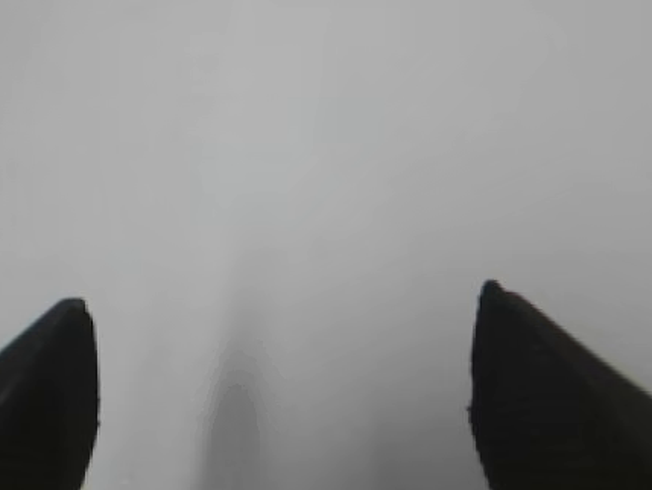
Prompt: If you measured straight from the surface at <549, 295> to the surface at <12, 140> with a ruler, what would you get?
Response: 184 mm

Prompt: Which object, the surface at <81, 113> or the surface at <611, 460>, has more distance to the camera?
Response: the surface at <81, 113>

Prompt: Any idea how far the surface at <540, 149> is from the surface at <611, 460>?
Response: 150 mm

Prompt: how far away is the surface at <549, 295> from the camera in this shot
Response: 192 mm

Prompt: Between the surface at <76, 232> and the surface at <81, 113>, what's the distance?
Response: 55 mm

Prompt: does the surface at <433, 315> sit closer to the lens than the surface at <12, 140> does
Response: yes

